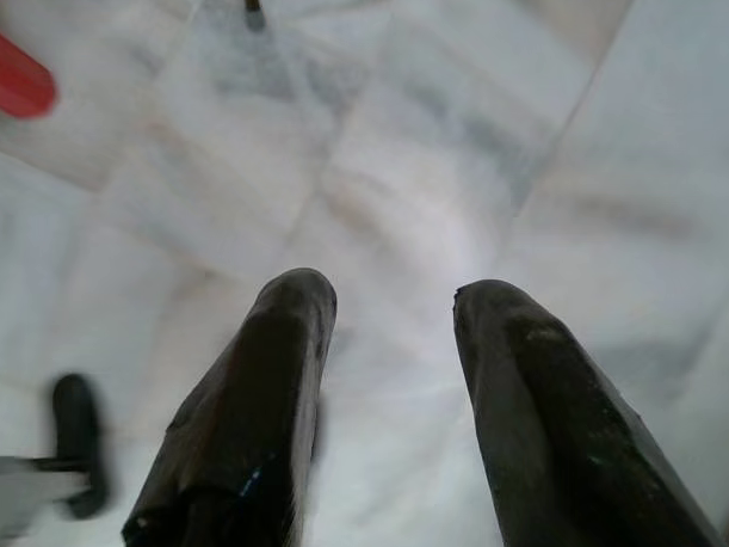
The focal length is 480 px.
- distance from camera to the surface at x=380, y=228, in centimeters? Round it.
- 71 cm.
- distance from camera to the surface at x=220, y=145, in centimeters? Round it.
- 70 cm.
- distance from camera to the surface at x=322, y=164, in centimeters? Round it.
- 71 cm.
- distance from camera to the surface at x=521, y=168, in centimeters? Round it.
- 72 cm.
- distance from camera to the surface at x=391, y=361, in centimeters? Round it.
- 71 cm.
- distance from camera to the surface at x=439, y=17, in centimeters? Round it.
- 72 cm.
